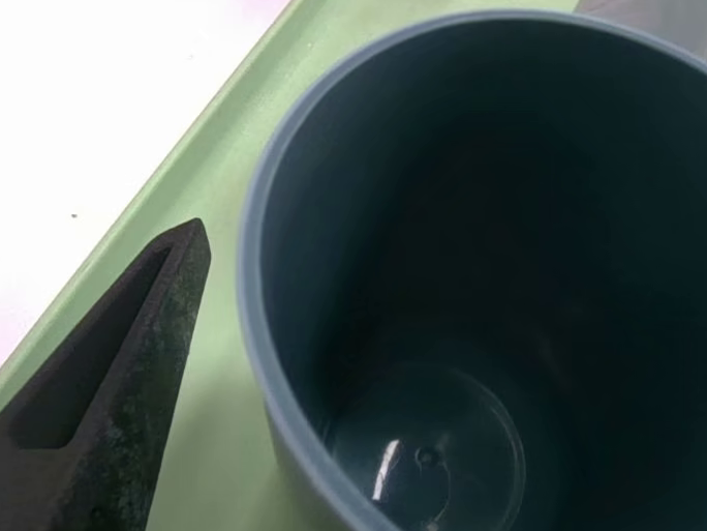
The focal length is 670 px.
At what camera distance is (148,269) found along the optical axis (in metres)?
0.106

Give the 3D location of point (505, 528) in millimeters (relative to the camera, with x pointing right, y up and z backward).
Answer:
(32, -55, -138)

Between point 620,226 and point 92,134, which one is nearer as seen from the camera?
point 620,226

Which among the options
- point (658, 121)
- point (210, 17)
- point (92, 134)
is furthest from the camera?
point (210, 17)

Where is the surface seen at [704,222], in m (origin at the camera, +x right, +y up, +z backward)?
(0.050, 0.006, -0.092)

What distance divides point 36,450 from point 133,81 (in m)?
0.160

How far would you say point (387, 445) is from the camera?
14.7 centimetres

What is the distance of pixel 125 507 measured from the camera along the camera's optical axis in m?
0.086

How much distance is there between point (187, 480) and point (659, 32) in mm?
141

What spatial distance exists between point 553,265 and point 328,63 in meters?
0.129

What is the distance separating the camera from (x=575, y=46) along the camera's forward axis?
87 millimetres

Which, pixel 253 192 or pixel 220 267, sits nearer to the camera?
pixel 253 192

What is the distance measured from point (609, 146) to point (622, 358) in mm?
39

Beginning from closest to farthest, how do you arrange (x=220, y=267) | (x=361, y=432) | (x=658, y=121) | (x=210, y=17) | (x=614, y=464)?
(x=658, y=121)
(x=614, y=464)
(x=361, y=432)
(x=220, y=267)
(x=210, y=17)

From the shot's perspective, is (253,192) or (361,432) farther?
(361,432)

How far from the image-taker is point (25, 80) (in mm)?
210

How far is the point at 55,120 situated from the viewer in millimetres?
203

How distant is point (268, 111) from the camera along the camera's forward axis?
20.7cm

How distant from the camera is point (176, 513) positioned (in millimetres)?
151

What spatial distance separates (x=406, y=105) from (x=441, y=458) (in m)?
0.086

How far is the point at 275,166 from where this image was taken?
7.0 cm

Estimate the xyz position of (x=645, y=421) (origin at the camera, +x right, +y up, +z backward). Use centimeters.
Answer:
(4.9, -2.6, -10.7)
